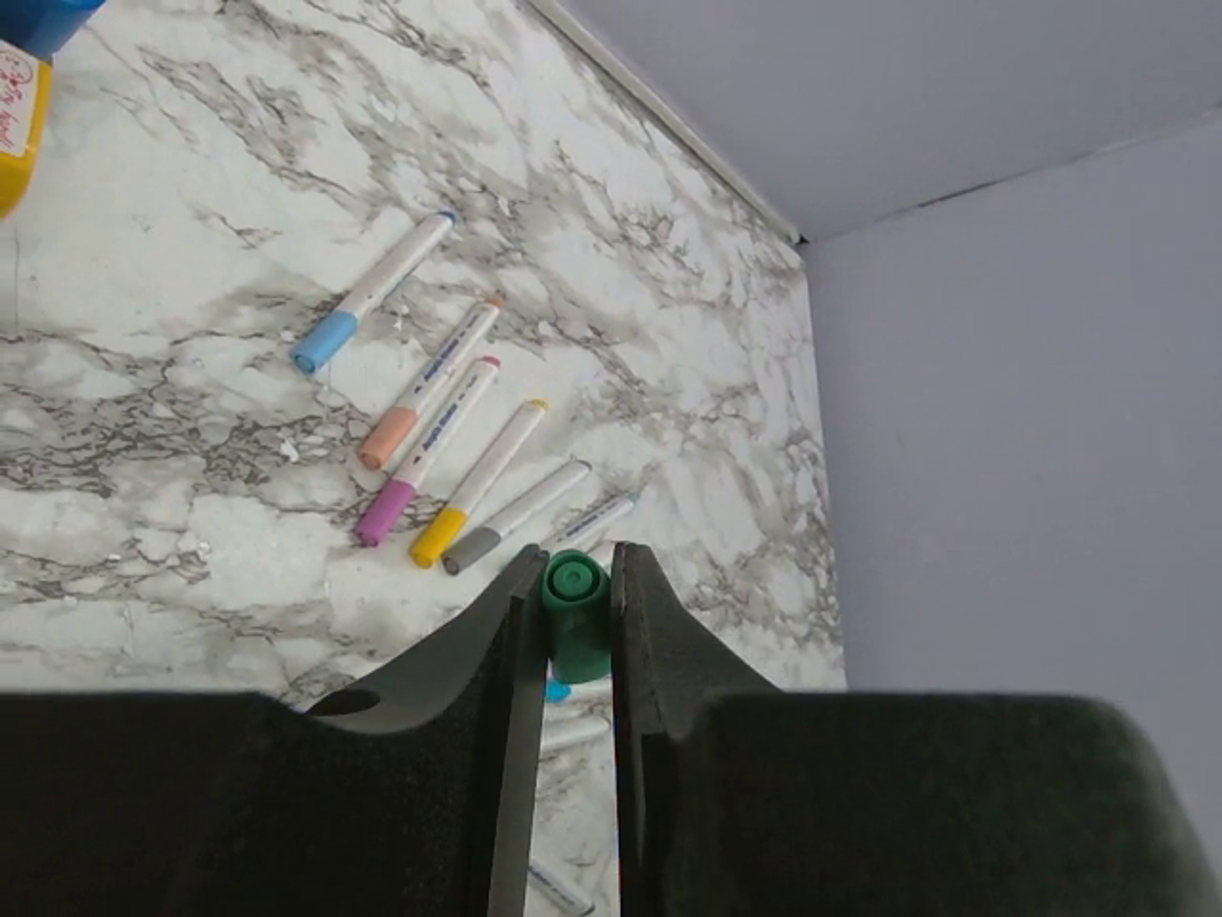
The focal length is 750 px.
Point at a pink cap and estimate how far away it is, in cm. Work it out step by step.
Location: (396, 495)
Opposite edges: (361, 543), (405, 483)
Size in pixels = sqrt((405 - 361)^2 + (543 - 483)^2) = 74 px
Real size ≈ 3.2 cm
Distance from the camera = focal length * real size / size in pixels = 750 * 3.2 / 74 = 32.4 cm
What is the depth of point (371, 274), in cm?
33.4
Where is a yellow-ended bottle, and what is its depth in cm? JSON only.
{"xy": [31, 113], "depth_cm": 19.1}
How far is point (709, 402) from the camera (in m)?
0.61
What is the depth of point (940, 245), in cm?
82.2
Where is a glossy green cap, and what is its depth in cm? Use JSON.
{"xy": [575, 581], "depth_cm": 12.8}
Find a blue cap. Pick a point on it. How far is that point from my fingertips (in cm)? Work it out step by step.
Where the fingertips would meet: pixel (581, 561), depth ≈ 14.9 cm
Blue cap: pixel (316, 348), depth ≈ 30.1 cm
Ahead = object depth - fingertip depth = 30.1 - 14.9 = 15.2 cm
Right of the fingertips ≈ -11.5 cm
Down from the fingertips ≈ -6.7 cm
Total distance = sqrt(ahead^2 + right^2 + down^2) = sqrt(15.2^2 + (-11.5)^2 + (-6.7)^2) = 20.2 cm
